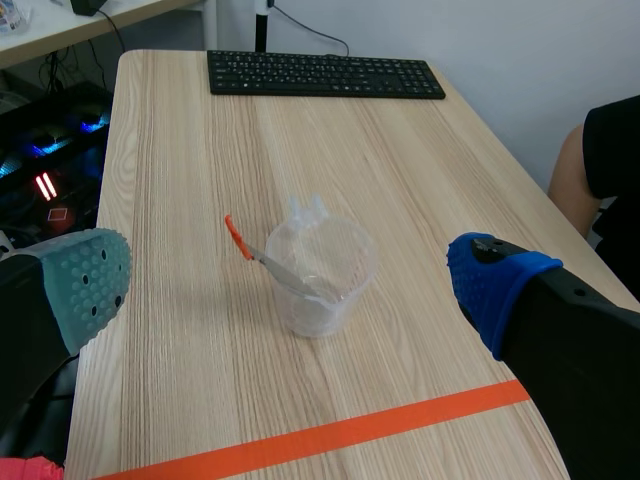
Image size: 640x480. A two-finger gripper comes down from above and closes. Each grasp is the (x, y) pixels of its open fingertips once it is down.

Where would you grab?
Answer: [[331, 293], [361, 322]]

